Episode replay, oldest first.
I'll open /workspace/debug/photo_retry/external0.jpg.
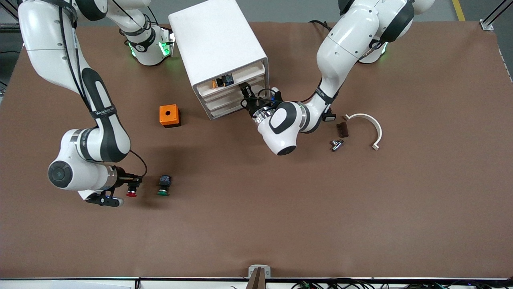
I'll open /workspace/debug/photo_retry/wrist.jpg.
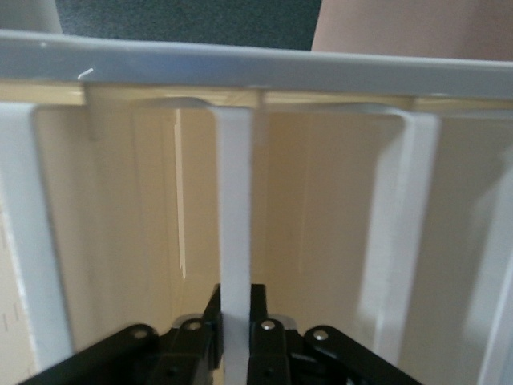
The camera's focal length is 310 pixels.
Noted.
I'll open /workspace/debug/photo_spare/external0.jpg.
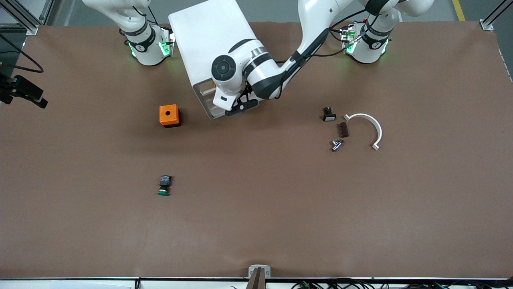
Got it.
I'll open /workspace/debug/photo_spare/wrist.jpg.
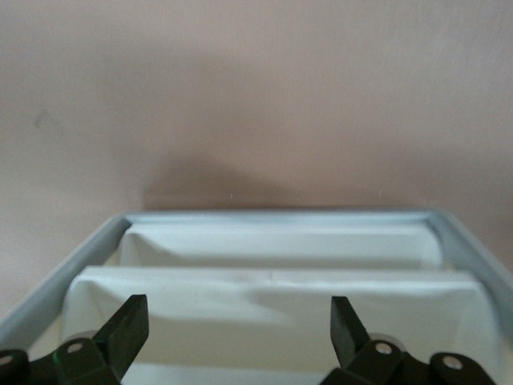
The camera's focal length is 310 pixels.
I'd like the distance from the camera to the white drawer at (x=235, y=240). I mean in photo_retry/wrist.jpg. roughly 11.3 centimetres
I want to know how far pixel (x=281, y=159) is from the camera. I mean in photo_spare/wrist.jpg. roughly 25.3 centimetres
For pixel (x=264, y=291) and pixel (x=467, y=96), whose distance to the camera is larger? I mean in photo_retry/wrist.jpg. pixel (x=264, y=291)
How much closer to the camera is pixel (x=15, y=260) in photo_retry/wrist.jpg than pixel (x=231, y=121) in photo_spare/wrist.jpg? 14.3 centimetres
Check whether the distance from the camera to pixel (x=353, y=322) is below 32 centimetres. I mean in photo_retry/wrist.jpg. yes
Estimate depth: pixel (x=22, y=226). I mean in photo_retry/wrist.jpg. roughly 9.5 centimetres
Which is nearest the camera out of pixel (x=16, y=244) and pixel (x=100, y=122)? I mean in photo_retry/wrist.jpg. pixel (x=16, y=244)
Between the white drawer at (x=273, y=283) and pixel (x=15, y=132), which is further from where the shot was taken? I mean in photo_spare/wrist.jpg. pixel (x=15, y=132)
